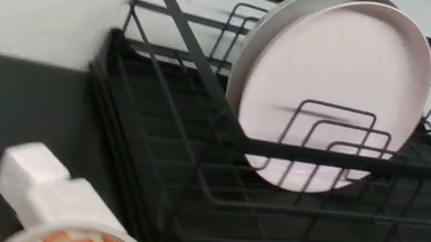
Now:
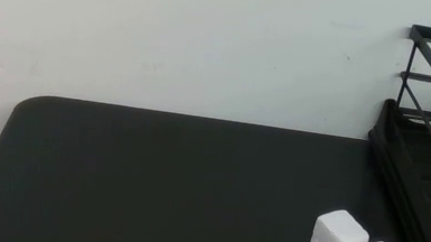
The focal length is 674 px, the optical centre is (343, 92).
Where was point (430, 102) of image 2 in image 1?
[158, 34]
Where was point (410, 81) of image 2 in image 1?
[138, 9]
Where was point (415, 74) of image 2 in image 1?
[144, 2]
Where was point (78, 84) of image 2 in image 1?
out of view
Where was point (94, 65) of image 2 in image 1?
out of view
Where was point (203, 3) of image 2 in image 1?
out of view
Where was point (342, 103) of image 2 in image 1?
[56, 27]
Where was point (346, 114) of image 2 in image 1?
[62, 40]
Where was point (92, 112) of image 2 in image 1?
out of view
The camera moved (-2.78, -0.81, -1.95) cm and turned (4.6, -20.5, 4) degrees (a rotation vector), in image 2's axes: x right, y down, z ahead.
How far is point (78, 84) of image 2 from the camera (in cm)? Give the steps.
In image 1: out of view, so can't triangulate
Depth: about 66.5 cm
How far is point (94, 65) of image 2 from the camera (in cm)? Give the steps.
In image 1: out of view, so can't triangulate
Depth: about 65.8 cm
